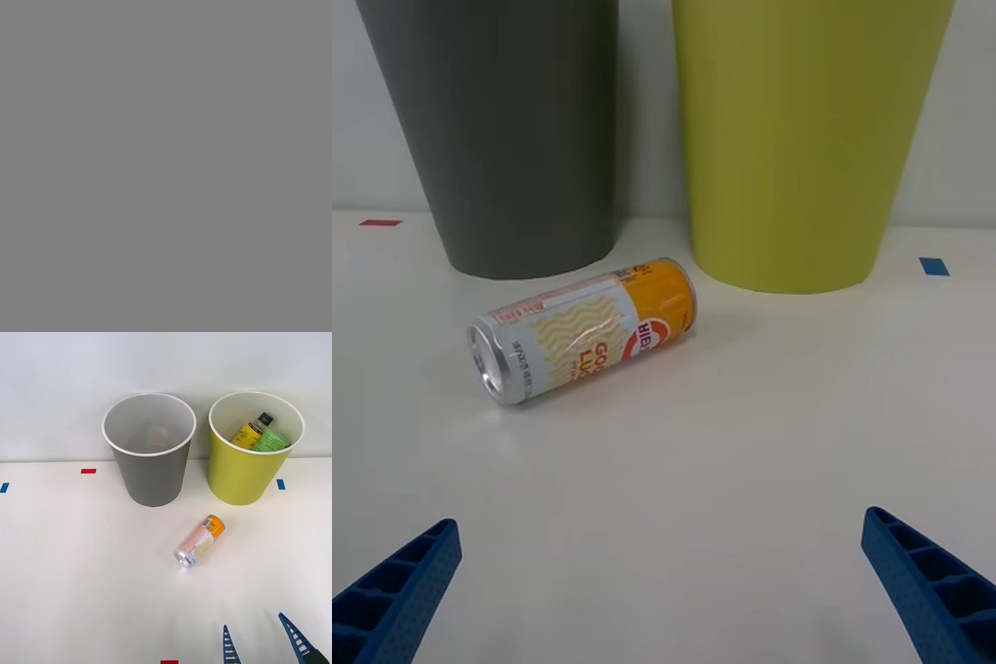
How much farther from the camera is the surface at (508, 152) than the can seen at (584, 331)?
about 9.6 cm

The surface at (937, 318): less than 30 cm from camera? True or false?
false

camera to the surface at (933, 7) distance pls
about 33.2 cm

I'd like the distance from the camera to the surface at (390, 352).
about 36.3 cm

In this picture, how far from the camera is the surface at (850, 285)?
about 43.4 cm

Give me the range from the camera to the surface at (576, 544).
about 22.2 cm

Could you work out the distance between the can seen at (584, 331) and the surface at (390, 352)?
about 15.1 cm

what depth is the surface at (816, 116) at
about 35.3 cm

